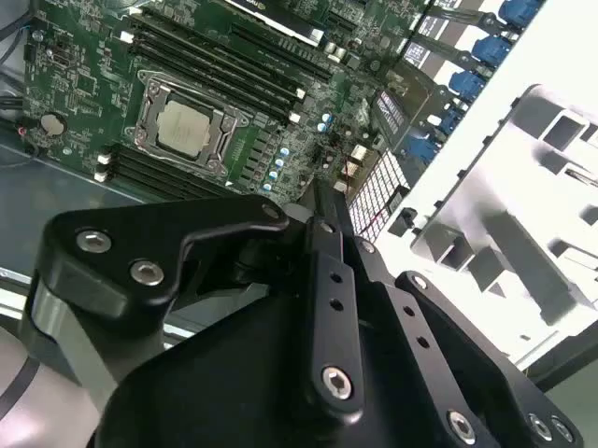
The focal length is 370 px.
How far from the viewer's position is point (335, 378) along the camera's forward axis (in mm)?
67

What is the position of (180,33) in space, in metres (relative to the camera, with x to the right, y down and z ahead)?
(-0.095, -0.153, 0.298)

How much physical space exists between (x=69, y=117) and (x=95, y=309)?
34.0cm

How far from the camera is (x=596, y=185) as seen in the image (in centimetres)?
36.6

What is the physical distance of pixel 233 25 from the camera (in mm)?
294

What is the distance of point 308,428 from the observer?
6.2 centimetres

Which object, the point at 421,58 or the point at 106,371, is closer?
the point at 106,371

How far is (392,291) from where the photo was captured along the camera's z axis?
101mm

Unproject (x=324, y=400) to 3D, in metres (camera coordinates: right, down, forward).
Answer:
(0.004, 0.029, 0.060)

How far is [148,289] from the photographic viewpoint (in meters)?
0.07

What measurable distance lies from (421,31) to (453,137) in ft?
0.51

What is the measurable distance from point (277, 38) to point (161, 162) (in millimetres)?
160

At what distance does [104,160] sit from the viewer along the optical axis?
1.123ft

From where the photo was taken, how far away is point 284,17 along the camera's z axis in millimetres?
230

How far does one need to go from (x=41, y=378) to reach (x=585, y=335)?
2025 millimetres

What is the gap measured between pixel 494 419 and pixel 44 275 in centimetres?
10.4

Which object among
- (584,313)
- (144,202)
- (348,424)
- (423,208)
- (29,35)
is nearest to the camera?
(348,424)

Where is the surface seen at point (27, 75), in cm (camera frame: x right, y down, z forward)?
(-23.7, -12.8, 32.1)

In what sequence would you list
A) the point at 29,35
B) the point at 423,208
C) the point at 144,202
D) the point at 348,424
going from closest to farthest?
the point at 348,424, the point at 423,208, the point at 29,35, the point at 144,202

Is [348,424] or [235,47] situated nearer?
[348,424]

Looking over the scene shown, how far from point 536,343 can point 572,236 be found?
0.19m

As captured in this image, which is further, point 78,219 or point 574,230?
point 574,230

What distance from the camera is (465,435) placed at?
0.210 ft
